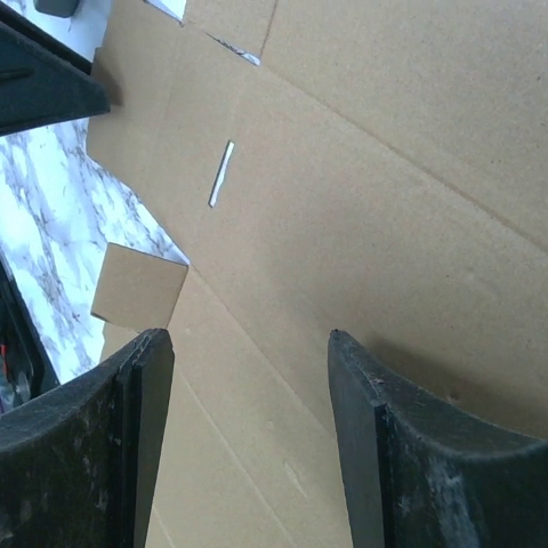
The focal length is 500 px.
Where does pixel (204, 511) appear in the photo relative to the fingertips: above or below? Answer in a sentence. Pixel (204, 511) appears below the fingertips in the photo.
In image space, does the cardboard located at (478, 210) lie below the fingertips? No.
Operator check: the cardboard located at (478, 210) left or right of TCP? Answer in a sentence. Aligning the TCP with the cardboard located at (478, 210) requires a shift to the right.
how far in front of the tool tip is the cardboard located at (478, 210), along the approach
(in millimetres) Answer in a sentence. To be level with the cardboard located at (478, 210), the gripper must still advance 13 mm.
